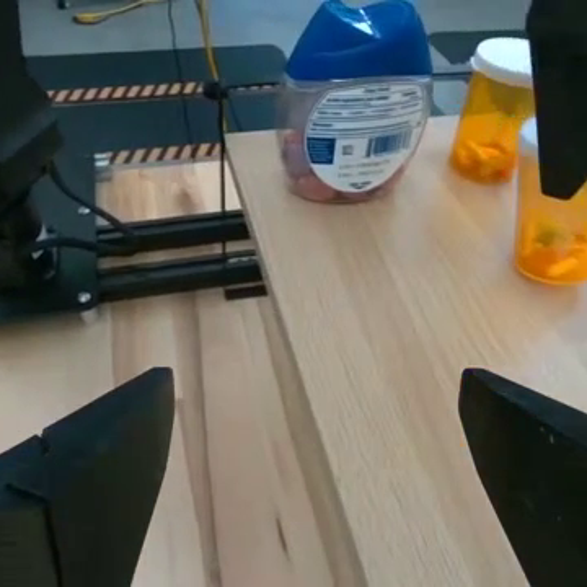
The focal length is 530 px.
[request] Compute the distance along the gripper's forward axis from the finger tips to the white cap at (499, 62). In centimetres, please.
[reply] I'd say 19.3cm.
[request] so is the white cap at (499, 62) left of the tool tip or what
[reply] No.
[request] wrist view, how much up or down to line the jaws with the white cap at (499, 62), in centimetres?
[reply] Offset is 7.3cm up.
